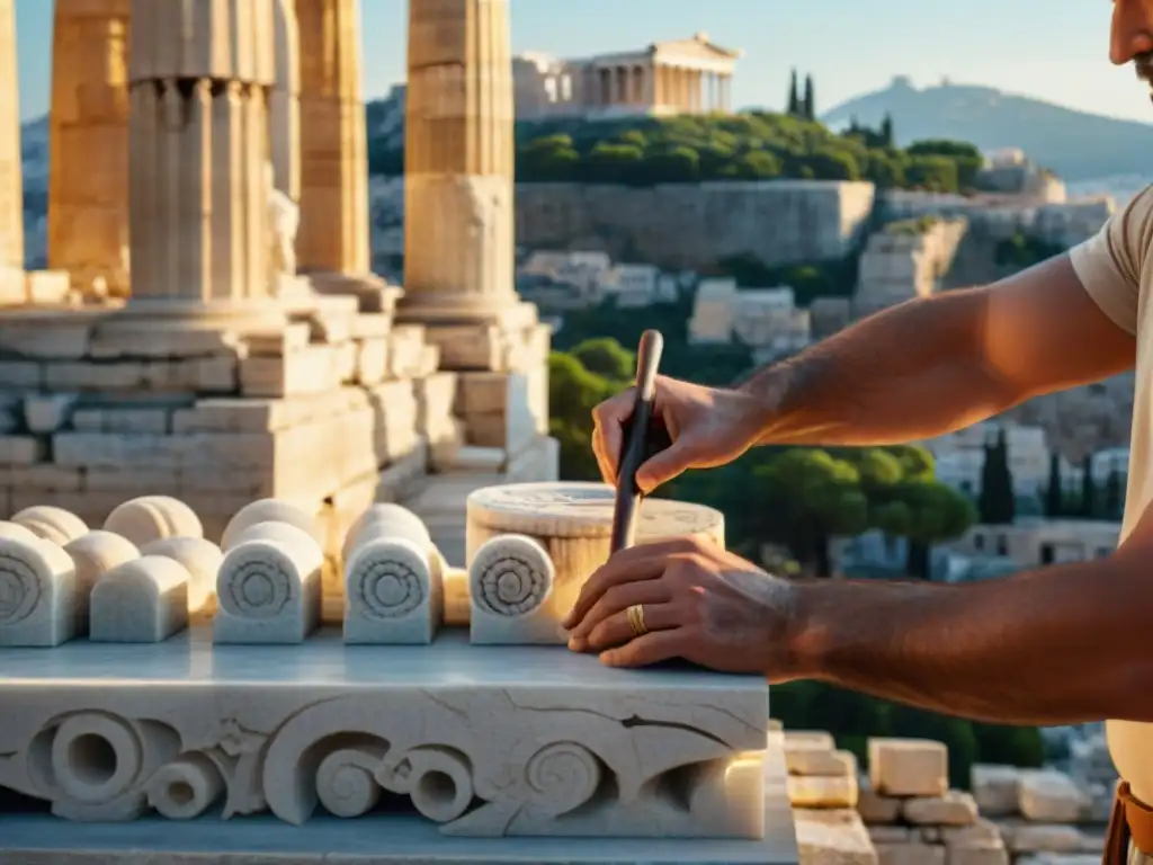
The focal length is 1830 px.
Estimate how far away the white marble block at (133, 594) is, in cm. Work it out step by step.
Endpoints: (90, 599), (188, 599)
True size: about 17.1 cm
Size in pixels = 188 - 90 = 98 px
Depth = focal length * true size / size in pixels = 1830 * 17.1 / 98 = 319.3 cm
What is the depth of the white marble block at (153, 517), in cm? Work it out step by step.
Endpoints: (103, 528), (196, 514)
True size: about 21.6 cm
Size in pixels = sqrt((196 - 103)^2 + (528 - 514)^2) = 94 px
Depth = focal length * true size / size in pixels = 1830 * 21.6 / 94 = 420.5 cm
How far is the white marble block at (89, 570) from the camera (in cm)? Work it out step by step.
Endpoints: (134, 545), (76, 634)
True size: about 19.4 cm
Size in pixels = sqrt((134 - 76)^2 + (634 - 545)^2) = 106 px
Depth = focal length * true size / size in pixels = 1830 * 19.4 / 106 = 334.9 cm
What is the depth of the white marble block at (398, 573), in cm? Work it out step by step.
Endpoints: (392, 504), (392, 644)
True size: about 24.0 cm
Size in pixels = 644 - 504 = 140 px
Depth = focal length * true size / size in pixels = 1830 * 24.0 / 140 = 313.7 cm
